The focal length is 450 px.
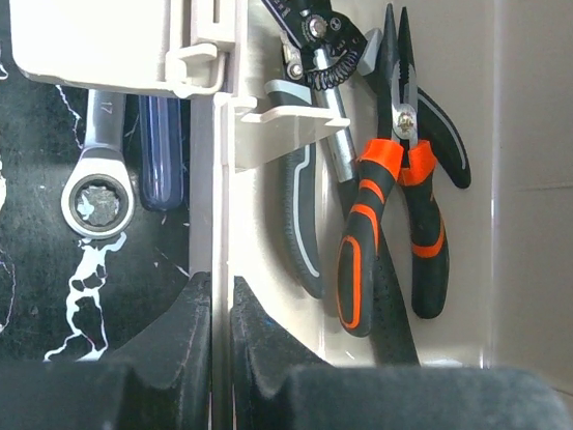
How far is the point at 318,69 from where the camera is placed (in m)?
0.21

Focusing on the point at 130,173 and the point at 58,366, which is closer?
the point at 58,366

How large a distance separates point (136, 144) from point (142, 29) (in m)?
0.10

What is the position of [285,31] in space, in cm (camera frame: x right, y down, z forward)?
(-0.1, -8.1, 20.1)

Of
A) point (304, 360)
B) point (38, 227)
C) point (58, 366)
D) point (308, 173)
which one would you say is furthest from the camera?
point (308, 173)

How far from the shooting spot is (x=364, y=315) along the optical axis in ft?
0.68

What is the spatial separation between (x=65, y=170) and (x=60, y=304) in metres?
0.06

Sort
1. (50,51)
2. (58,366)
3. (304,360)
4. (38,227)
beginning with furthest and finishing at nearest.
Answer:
1. (38,227)
2. (50,51)
3. (304,360)
4. (58,366)

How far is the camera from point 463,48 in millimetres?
236

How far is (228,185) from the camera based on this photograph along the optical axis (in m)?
0.12

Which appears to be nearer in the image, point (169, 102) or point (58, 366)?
point (58, 366)

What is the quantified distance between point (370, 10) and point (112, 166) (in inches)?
5.94

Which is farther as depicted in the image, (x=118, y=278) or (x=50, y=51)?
(x=118, y=278)

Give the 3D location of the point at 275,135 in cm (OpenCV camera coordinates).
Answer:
(-0.4, -2.4, 13.8)

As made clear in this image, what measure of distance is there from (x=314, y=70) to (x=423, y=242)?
0.10m

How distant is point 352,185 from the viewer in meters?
0.23

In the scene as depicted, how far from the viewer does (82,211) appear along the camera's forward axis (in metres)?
0.20

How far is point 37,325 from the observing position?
187 mm

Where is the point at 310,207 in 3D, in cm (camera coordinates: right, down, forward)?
(1.1, -0.3, 22.2)

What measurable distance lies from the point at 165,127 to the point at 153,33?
0.08 meters

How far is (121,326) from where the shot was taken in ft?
0.67

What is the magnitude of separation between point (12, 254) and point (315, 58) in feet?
0.53

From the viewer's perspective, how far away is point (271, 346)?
3.33 inches
